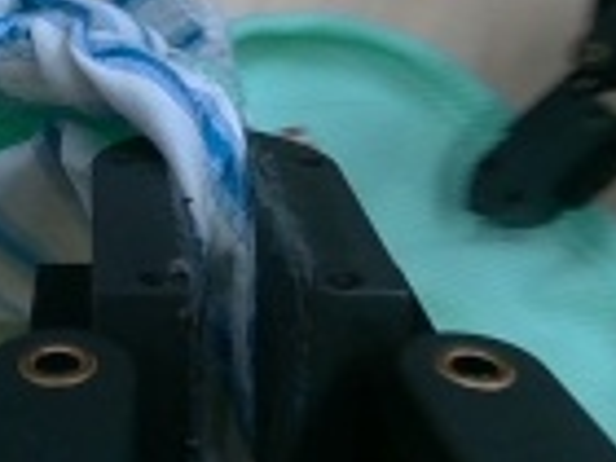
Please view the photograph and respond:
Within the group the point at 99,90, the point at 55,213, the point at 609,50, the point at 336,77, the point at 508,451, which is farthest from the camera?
the point at 336,77

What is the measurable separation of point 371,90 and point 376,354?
213 mm

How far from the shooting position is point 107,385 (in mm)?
68

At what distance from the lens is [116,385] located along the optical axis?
0.068 meters

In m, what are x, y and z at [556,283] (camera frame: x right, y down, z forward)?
(0.061, 0.013, 0.260)

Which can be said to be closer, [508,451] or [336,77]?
[508,451]

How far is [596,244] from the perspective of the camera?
264 mm

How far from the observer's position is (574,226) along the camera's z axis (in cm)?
26.5

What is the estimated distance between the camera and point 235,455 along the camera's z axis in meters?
0.092

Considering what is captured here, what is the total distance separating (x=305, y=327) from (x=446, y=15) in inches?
9.75

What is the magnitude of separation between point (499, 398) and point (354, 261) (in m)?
0.017

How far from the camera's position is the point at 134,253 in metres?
0.080

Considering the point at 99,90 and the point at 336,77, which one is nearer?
the point at 99,90

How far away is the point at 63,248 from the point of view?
125 mm

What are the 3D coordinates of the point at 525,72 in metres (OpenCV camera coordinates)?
(0.064, -0.048, 0.302)

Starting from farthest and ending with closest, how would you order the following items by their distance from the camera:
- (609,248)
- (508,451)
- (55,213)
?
(609,248)
(55,213)
(508,451)

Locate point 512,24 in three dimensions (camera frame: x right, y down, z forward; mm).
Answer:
(63, -65, 313)

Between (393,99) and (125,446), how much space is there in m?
0.231

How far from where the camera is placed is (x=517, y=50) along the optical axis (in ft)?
1.007

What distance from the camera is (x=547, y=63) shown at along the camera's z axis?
306 millimetres

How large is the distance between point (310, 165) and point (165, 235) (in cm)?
2.1

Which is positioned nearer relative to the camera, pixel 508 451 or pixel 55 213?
pixel 508 451

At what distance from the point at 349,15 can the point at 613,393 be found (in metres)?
0.132
